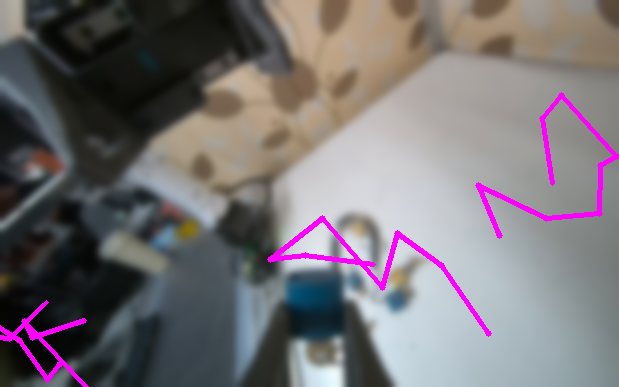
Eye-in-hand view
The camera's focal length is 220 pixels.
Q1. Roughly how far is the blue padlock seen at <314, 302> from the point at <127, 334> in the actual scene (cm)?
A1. 87.0 cm

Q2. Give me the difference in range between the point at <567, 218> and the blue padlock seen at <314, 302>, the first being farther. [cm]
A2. 20.2 cm

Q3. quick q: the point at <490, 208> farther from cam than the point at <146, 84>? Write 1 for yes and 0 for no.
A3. 1

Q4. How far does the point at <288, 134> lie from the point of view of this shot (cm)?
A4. 77.0 cm

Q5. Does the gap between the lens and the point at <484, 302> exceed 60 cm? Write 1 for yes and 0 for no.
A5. 0

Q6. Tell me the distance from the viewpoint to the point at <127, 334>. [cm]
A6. 64.2 cm

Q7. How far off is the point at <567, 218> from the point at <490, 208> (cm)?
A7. 8.2 cm

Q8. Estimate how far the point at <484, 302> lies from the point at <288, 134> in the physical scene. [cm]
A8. 66.5 cm

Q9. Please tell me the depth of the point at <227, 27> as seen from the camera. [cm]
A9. 15.0 cm

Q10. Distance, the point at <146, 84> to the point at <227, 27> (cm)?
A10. 6.5 cm

